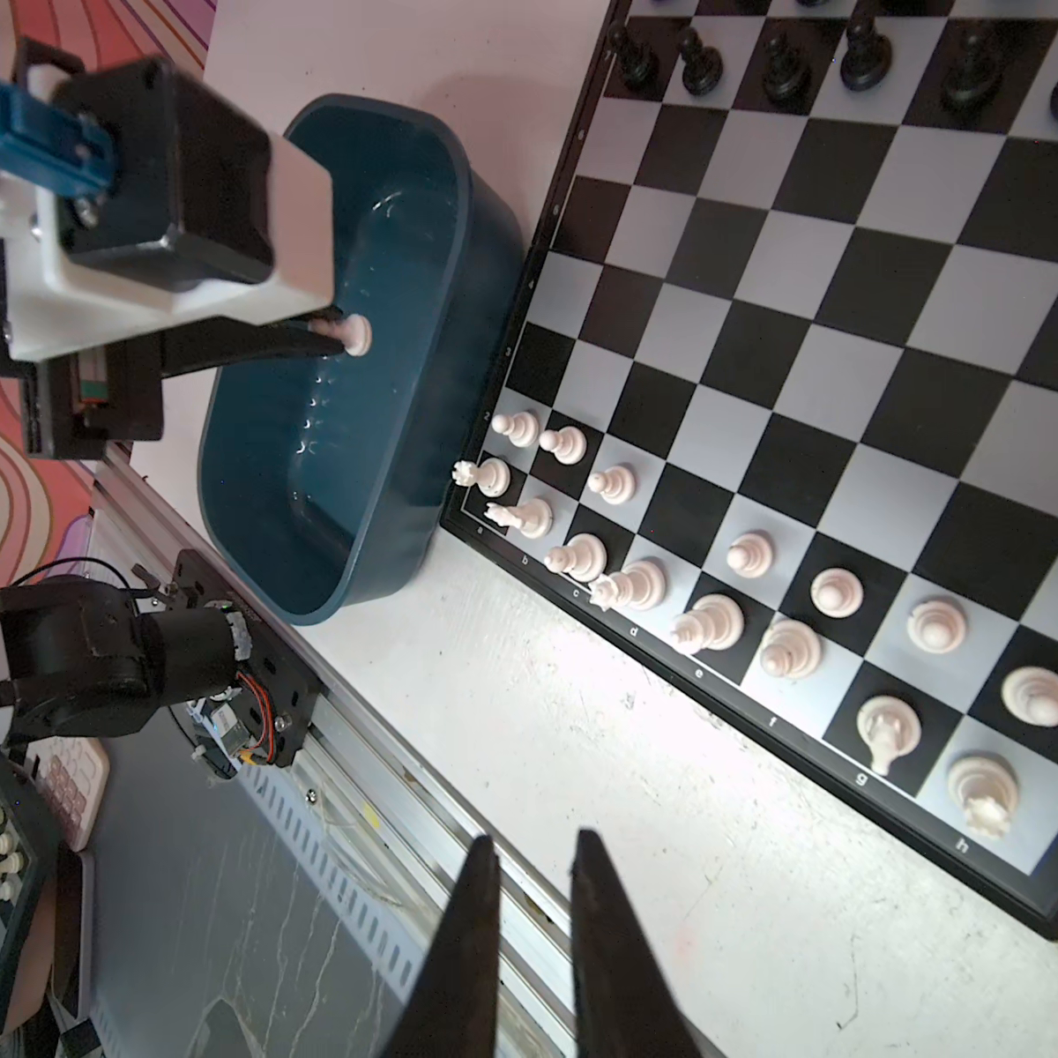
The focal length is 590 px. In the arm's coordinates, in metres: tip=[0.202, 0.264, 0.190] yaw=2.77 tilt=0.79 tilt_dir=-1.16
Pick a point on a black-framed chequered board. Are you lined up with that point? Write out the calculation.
Black-framed chequered board: pixel (1002, 354)
Spot straight below the gripper: (764, 688)
Offset right in the picture ≈ 0.076 m
Offset up in the picture ≈ 0.106 m
Picture right, in the arm's axes = (cos(yaw), sin(yaw)) = (cos(2.77), sin(2.77)) = (-0.932, 0.363)
Picture up, in the arm's axes = (-sin(yaw), cos(yaw)) = (-0.363, -0.932)
Move = offset right × picture right + offset up × picture up = 0.076 × (-0.932, 0.363) + 0.106 × (-0.363, -0.932) = (-0.109, -0.071) m
New position = tip + move = (0.202, 0.264) + (-0.109, -0.071) = (0.093, 0.193) m
Distance to move = √((-0.109)² + (-0.071)²) = 0.130 m
Lined up (within 0.02 m)? 0.130 ≥ 0.02, so no
